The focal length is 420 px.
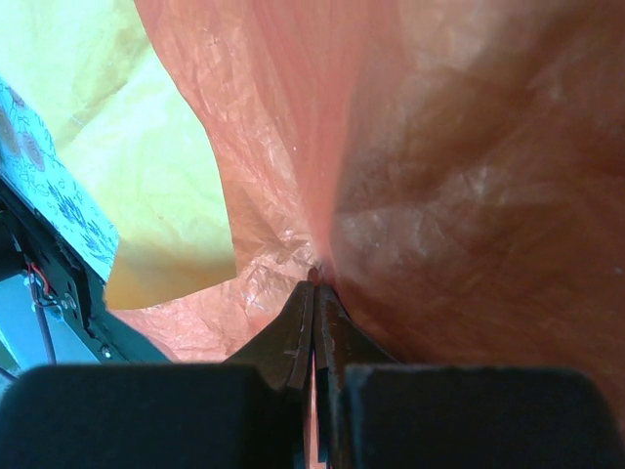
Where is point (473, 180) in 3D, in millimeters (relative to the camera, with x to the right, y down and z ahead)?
(37, -12, 96)

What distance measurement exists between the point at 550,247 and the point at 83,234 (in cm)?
28.2

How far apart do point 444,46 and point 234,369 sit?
0.272ft

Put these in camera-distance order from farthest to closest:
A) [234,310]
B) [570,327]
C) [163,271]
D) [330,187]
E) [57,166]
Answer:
[57,166], [163,271], [234,310], [330,187], [570,327]

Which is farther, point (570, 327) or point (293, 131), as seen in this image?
point (293, 131)

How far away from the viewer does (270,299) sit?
0.518 feet

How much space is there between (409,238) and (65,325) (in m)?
0.398

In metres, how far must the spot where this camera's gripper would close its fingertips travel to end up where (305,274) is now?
0.009

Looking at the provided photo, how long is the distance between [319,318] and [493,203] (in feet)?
0.162

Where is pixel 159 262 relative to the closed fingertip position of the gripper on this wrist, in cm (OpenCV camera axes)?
(-7.1, -0.7, 4.6)

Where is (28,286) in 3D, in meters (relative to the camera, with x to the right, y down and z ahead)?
(-0.292, 0.054, 0.433)

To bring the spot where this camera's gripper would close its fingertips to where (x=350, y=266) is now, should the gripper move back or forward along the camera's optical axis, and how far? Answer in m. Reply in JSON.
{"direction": "back", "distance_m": 0.022}

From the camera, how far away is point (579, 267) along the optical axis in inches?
3.56

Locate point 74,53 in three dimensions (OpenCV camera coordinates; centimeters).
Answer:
(-9.9, -7.5, 17.6)

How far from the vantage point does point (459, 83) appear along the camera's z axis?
90 mm

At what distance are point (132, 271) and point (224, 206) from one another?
7.2cm

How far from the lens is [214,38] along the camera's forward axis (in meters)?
0.133

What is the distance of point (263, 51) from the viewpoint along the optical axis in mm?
124

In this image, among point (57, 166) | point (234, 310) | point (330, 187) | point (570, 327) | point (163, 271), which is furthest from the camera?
point (57, 166)

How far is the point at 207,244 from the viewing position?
0.176 metres

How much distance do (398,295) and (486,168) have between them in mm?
43

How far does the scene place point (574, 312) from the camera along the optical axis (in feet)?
0.311

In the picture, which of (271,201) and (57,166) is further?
(57,166)

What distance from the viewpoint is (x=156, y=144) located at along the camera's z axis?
17.4 centimetres

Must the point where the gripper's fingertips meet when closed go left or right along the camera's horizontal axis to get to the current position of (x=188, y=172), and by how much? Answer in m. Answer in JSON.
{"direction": "left", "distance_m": 0.050}

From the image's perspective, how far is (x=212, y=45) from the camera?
0.442 feet
